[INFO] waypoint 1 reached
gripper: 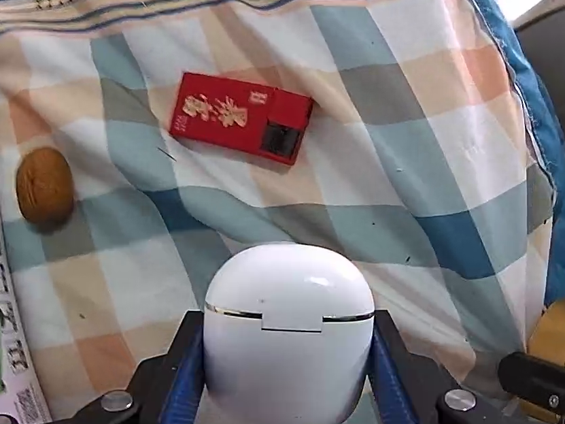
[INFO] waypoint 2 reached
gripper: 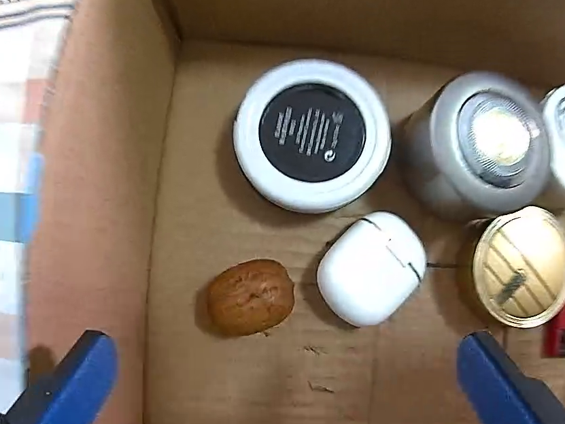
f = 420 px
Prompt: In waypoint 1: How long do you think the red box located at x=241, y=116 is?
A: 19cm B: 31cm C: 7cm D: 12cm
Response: C: 7cm

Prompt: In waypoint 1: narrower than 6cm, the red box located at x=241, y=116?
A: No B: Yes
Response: B: Yes

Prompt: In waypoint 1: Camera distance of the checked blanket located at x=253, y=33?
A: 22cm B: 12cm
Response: A: 22cm

